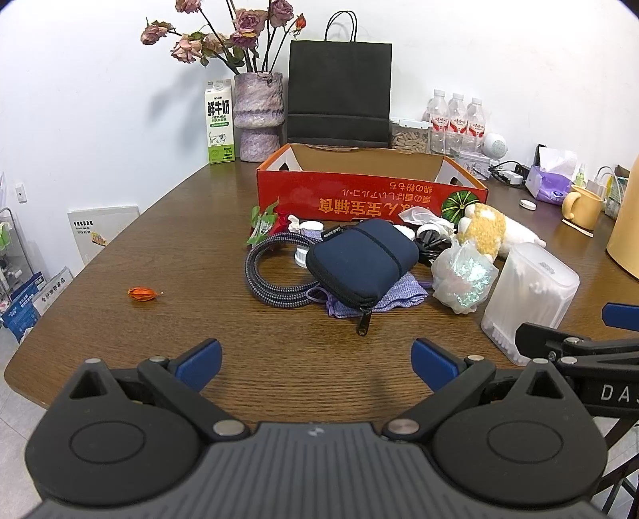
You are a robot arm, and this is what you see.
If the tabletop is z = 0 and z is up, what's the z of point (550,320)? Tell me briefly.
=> It's 53 millimeters up.
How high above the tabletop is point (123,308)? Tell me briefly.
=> It's 0 millimeters up.
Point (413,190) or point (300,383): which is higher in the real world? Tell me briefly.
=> Point (413,190) is higher.
